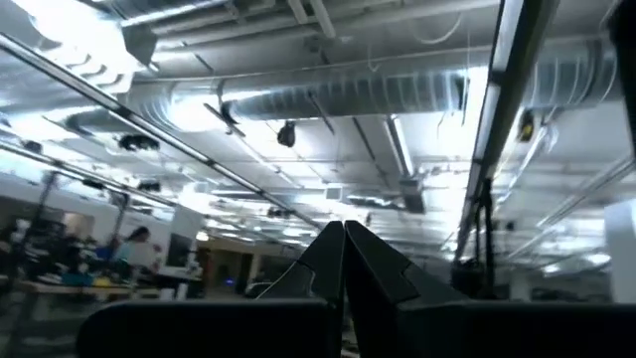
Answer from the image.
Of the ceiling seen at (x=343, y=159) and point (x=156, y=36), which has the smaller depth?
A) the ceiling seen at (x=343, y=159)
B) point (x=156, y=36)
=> B
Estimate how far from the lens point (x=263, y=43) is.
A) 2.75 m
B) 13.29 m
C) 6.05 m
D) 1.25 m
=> A
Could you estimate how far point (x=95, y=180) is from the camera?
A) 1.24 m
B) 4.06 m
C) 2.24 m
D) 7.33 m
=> B
